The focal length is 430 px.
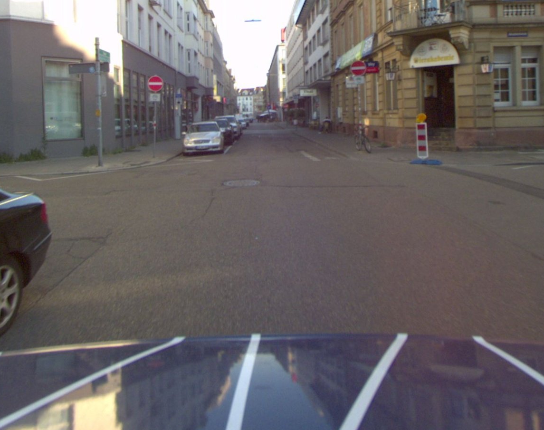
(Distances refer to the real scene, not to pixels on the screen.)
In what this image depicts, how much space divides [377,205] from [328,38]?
29.9 m

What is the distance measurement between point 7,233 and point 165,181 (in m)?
7.69

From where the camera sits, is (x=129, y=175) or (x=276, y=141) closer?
(x=129, y=175)

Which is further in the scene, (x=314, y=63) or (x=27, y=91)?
(x=314, y=63)

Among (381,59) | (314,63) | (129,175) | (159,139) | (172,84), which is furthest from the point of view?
(314,63)

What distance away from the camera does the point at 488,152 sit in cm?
1518

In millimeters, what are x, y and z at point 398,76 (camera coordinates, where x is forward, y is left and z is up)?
(16765, -5069, 5501)

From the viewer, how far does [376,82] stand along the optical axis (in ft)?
69.3

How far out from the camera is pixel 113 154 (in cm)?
1759

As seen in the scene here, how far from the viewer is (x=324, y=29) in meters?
34.8

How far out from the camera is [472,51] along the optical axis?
14547 millimetres

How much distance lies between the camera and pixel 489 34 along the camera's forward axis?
14.4 m

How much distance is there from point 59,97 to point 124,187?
8.57 metres

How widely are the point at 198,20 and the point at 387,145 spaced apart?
107ft

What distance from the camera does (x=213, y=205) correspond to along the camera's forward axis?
7.96 metres

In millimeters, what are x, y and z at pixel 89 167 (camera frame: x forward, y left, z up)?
(14546, 6271, 1636)

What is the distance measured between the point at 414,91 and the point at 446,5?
3.42 metres

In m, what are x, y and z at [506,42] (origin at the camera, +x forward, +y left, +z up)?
(14.49, -8.20, 5.98)

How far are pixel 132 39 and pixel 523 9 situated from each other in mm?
16815

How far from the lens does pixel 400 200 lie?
8282mm

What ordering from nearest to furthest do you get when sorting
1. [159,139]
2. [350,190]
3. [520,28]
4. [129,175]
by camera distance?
1. [350,190]
2. [129,175]
3. [520,28]
4. [159,139]

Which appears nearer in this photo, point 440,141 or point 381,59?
point 440,141

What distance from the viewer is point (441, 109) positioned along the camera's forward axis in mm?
17377
